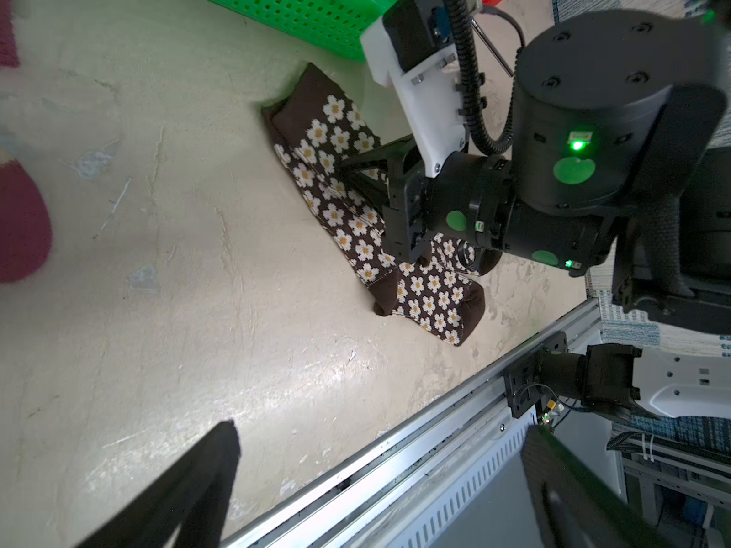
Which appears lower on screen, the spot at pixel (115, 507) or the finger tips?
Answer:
the spot at pixel (115, 507)
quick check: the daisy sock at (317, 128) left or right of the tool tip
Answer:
left
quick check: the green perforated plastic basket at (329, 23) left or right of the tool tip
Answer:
left
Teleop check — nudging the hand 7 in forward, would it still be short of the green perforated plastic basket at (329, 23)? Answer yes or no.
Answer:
yes
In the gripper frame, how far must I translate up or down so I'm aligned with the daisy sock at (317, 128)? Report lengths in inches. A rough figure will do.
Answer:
up 3
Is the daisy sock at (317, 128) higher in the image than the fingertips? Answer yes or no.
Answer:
yes
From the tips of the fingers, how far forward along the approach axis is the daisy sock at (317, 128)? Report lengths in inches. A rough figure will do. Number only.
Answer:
9
